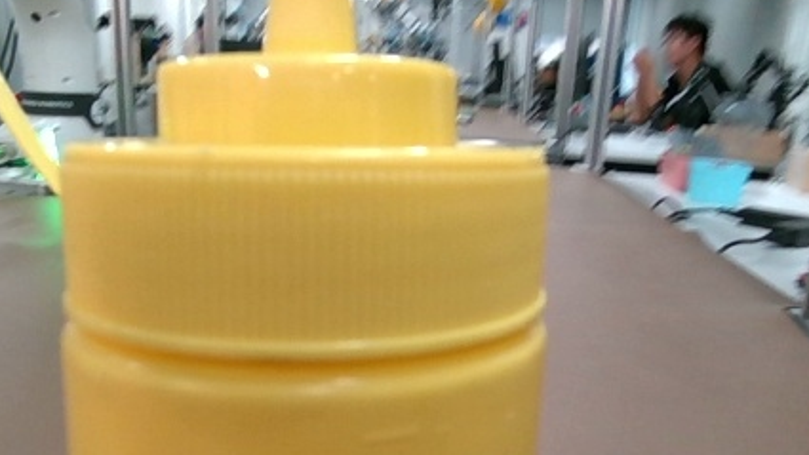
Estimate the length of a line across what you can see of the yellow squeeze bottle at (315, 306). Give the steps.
Physical size ≈ 5.7 cm
Edges: (67, 306), (541, 306)
Apparent size = 541 − 67 = 474 px
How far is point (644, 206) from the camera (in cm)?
127.5
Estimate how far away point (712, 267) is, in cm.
88.5
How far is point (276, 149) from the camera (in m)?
0.076
